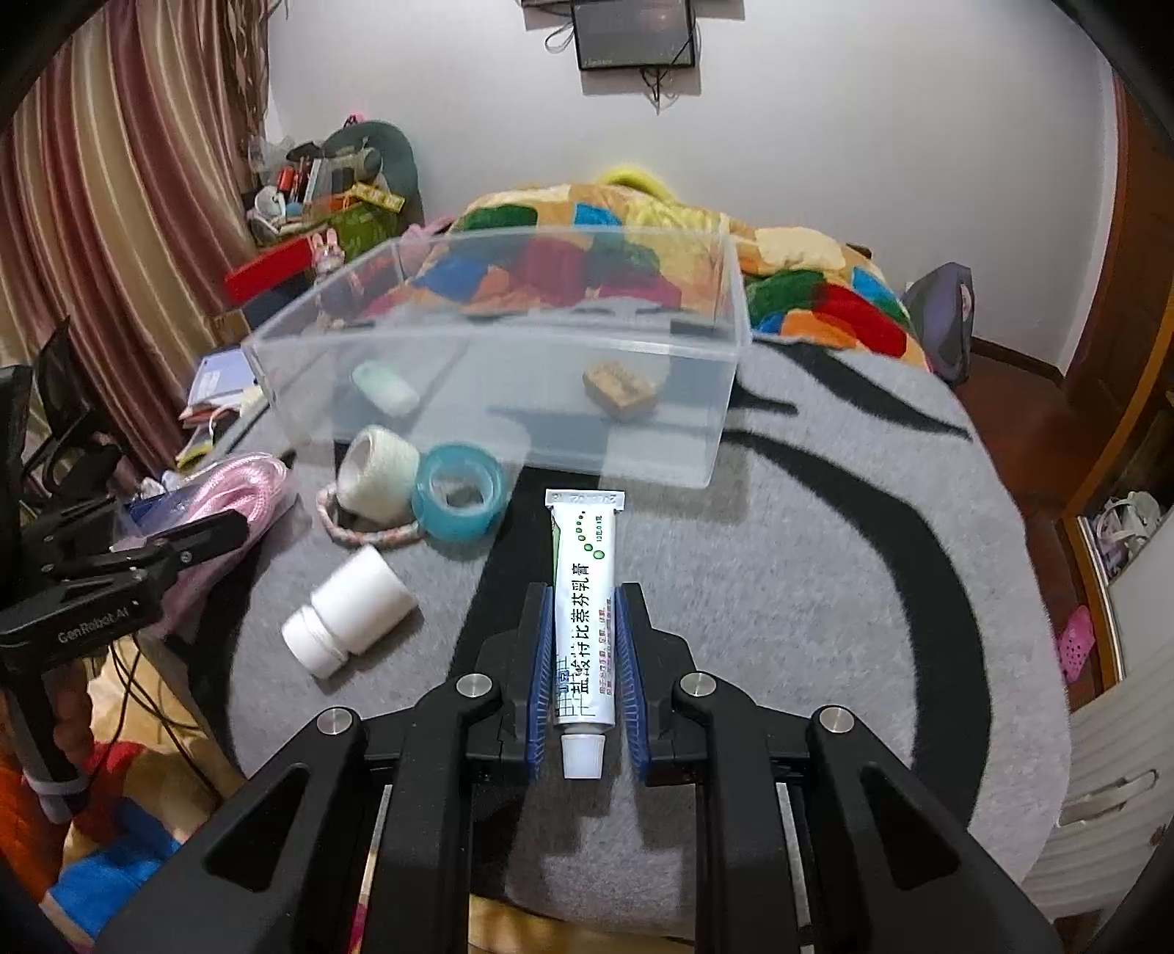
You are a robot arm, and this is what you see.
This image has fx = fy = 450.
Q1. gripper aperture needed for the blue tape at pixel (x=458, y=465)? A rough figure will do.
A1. 38 mm

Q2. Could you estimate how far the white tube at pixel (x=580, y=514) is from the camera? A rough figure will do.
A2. 137 mm

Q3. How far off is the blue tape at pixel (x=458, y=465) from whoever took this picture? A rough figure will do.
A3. 187 mm

